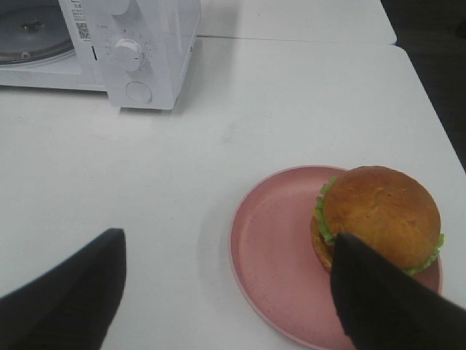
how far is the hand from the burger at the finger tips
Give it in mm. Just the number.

198

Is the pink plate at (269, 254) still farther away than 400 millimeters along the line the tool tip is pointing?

no

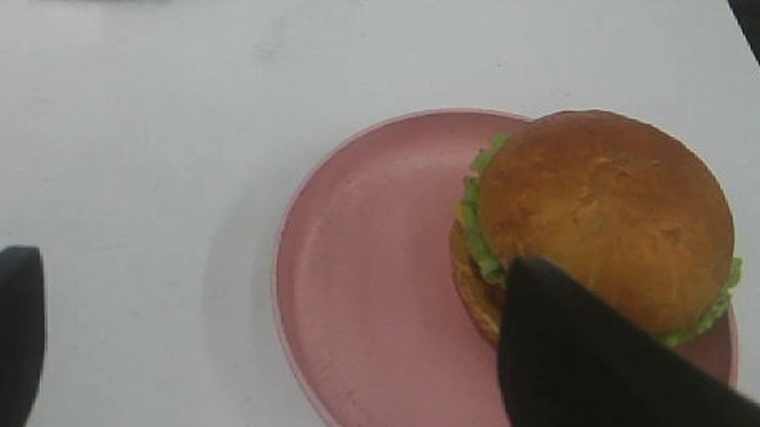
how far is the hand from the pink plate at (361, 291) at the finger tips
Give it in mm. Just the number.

271

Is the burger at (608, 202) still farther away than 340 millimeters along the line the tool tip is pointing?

no

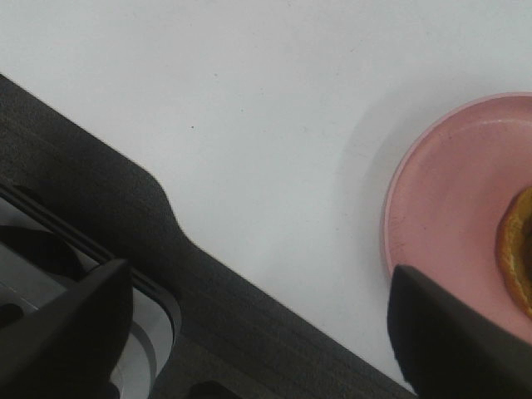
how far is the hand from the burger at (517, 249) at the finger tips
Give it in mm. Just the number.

237

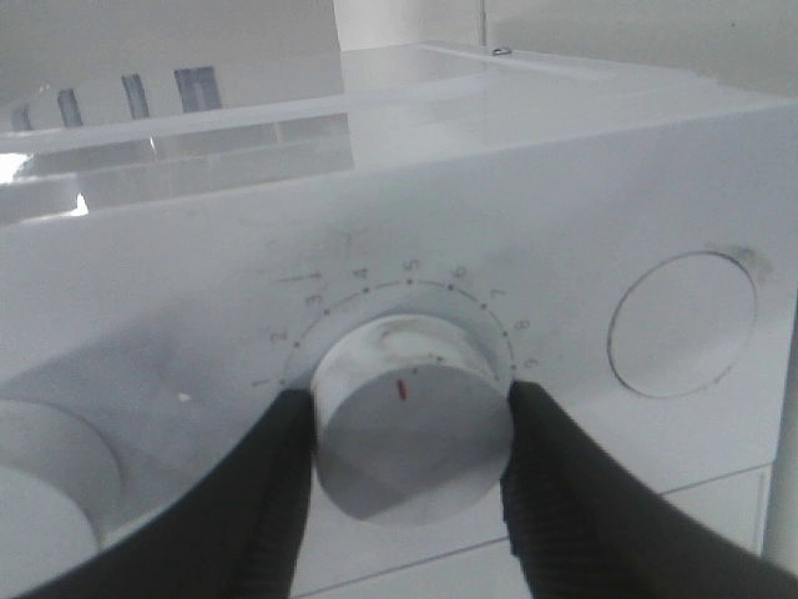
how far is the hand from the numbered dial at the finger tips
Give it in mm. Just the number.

14

